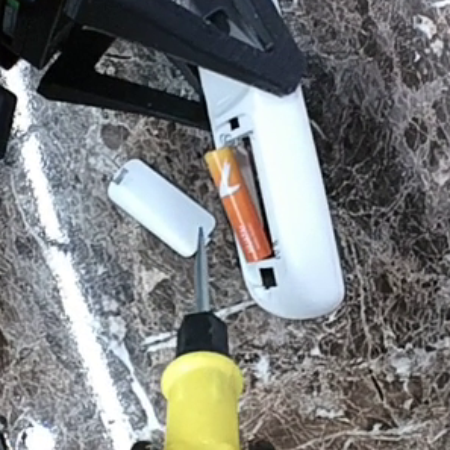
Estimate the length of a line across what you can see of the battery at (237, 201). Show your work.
Actual size ≈ 4.2 cm
Endpoints: (217, 150), (260, 259)
Apparent size = √((260 - 217)² + (259 - 150)²) = 117 px
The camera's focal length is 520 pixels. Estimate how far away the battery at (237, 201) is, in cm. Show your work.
Depth = focal length × actual size / apparent size = 520 × 4.2 / 117 = 18.7 cm
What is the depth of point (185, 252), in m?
0.284
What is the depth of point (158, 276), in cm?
28.7
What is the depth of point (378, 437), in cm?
26.7
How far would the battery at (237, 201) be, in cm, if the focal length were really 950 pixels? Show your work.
Depth = focal length × actual size / apparent size = 950 × 4.2 / 117 = 34.1 cm
